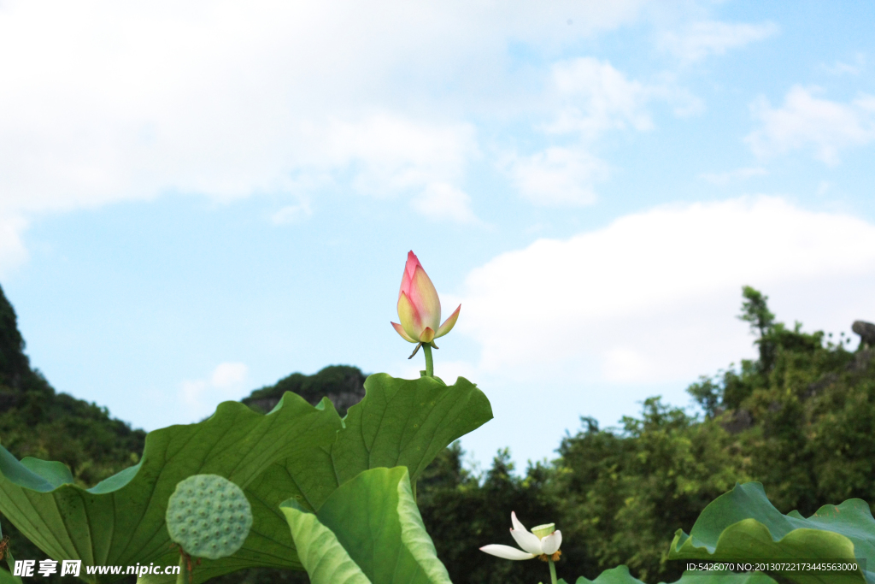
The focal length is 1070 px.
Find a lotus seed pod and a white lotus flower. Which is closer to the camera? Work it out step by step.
Lotus seed pod: pixel (208, 516), depth ≈ 97.0 cm
White lotus flower: pixel (530, 542), depth ≈ 139.1 cm
Comparison: 97.0 < 139.1
Closer: lotus seed pod
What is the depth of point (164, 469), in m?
1.060
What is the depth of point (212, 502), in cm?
97.2
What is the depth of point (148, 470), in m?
1.051
